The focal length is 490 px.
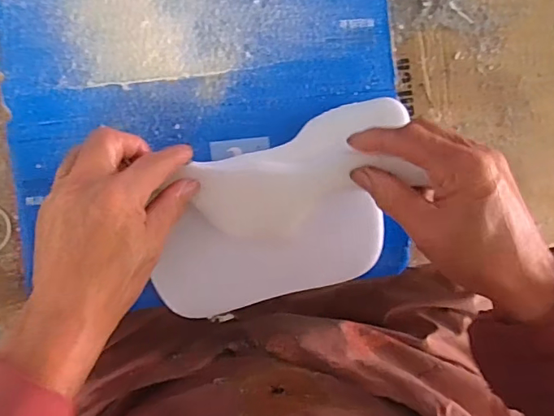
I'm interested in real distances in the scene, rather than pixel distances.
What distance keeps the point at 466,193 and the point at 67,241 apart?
0.763 ft

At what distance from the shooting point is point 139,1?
0.37 m

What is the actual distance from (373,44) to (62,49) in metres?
0.24

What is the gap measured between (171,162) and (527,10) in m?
0.32

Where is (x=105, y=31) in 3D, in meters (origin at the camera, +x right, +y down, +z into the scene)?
(-0.129, -0.133, 0.367)

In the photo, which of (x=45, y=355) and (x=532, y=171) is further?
(x=532, y=171)

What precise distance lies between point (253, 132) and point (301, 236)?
9.1 centimetres

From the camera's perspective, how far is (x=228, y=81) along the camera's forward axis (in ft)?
1.25

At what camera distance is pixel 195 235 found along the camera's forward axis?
36.7cm

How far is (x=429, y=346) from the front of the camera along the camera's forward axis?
0.45 m

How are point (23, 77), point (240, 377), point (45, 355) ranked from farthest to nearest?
point (240, 377), point (23, 77), point (45, 355)

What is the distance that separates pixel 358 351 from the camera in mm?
438

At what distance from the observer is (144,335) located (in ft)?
1.65

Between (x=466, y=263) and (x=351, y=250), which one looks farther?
(x=351, y=250)

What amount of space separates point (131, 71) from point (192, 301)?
18.2cm

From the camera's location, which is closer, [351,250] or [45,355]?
[45,355]

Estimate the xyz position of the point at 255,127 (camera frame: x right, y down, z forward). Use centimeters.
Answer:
(-1.7, -6.3, 38.6)

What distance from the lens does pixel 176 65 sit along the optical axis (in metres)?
0.37

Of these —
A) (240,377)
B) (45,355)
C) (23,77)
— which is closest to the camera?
(45,355)

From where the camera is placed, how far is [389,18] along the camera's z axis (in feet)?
1.28

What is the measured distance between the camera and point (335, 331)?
0.44m

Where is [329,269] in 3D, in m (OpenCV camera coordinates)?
(0.041, 0.047, 0.378)

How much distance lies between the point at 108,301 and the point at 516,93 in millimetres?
359
